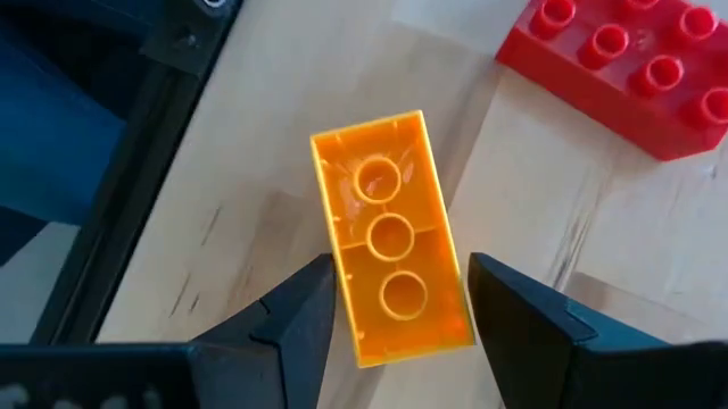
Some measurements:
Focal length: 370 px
Operator: Would the left-right distance between the red block at pixel (634,63) and the upturned yellow-orange block at pixel (390,238) start shrinking if the red block at pixel (634,63) rolled toward the left of the picture?
A. no
B. yes
Robot: B
Operator: If one sentence says the red block at pixel (634,63) is not left of centre and another says the red block at pixel (634,63) is not right of centre, which sentence is correct, the first or the second?
A. the second
B. the first
Robot: B
